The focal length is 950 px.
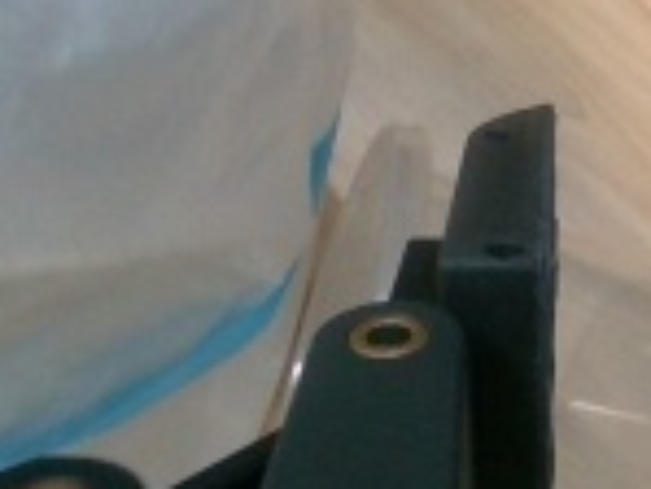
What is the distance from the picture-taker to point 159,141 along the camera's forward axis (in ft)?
0.27

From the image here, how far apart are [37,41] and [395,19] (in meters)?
0.27

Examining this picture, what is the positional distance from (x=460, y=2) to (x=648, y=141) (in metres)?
0.08

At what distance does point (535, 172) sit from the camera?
0.09m

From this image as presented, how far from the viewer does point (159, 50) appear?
0.244ft

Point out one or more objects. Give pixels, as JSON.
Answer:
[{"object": "blue band", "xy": [155, 382]}]

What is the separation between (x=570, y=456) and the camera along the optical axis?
0.25 m

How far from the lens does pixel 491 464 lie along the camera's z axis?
80 mm

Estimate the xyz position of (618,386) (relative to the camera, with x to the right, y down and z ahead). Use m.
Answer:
(0.081, 0.040, 0.258)

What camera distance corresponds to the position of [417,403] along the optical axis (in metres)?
0.07

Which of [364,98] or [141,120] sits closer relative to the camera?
[141,120]

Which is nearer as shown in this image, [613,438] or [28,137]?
[28,137]

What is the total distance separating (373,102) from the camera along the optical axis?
309 millimetres

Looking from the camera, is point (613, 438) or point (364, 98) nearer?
point (613, 438)

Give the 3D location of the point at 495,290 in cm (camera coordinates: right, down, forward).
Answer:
(1.3, 0.4, 7.5)

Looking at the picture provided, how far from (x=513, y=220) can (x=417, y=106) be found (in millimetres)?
232

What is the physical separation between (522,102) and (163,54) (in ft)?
0.80

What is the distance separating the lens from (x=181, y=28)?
0.245ft
